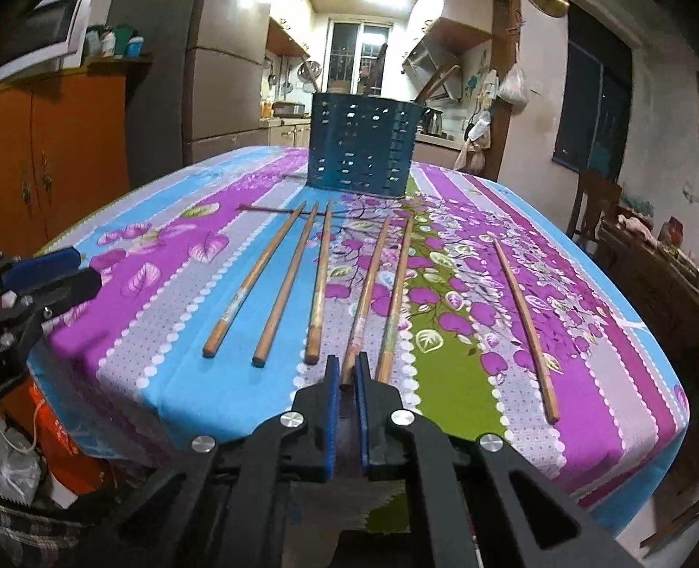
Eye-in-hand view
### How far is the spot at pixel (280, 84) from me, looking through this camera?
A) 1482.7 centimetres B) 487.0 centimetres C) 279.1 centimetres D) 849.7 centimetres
C)

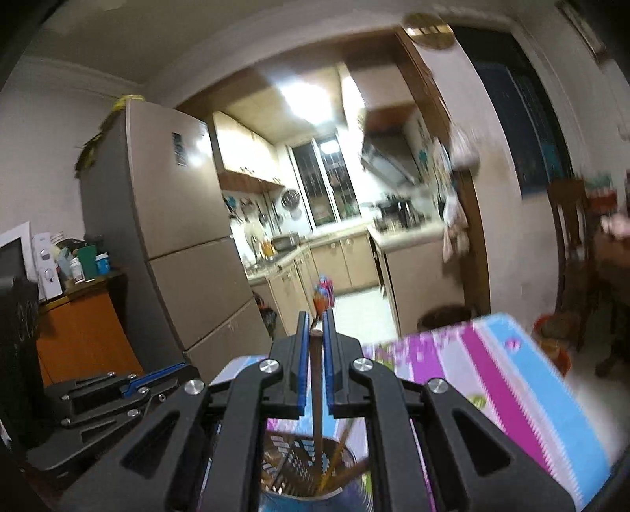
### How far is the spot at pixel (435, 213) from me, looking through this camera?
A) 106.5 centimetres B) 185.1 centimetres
B)

